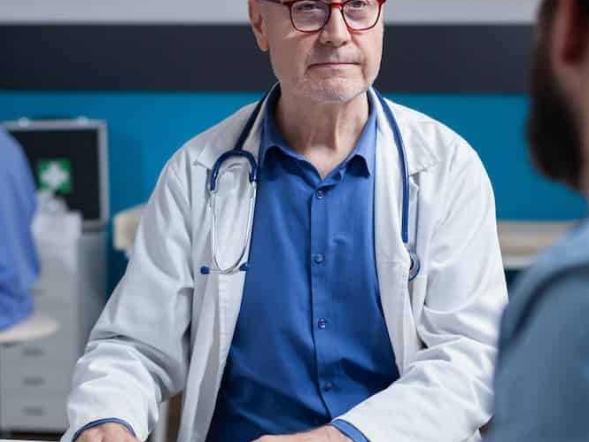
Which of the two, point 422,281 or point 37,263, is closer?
point 422,281

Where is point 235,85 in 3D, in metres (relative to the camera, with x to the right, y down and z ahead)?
(-0.23, -0.53, 4.53)

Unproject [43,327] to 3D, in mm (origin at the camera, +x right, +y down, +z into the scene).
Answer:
(-795, 337, 3676)

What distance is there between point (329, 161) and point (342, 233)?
13 cm

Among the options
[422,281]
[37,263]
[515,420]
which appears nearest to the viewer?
[515,420]

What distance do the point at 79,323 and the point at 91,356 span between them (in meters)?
2.57

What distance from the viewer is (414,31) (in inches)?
174

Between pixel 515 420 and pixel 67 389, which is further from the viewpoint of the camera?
pixel 67 389

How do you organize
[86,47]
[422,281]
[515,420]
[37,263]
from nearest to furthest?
1. [515,420]
2. [422,281]
3. [37,263]
4. [86,47]

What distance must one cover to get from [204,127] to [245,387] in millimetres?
2845

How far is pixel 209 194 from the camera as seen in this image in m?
1.76

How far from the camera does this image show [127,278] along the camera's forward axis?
1.74m

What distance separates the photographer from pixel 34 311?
12.7 ft

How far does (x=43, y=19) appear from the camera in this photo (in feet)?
15.1

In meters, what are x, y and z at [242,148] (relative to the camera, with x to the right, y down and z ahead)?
(-0.08, -0.11, 1.80)

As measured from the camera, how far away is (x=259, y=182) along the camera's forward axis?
1791 millimetres

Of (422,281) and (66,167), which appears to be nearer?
(422,281)

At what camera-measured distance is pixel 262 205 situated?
1.77 meters

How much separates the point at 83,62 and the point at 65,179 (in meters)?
0.53

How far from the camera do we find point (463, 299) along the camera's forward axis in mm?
1691

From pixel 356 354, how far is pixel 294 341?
9 centimetres

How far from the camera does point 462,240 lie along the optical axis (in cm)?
172

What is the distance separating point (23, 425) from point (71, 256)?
0.63 m
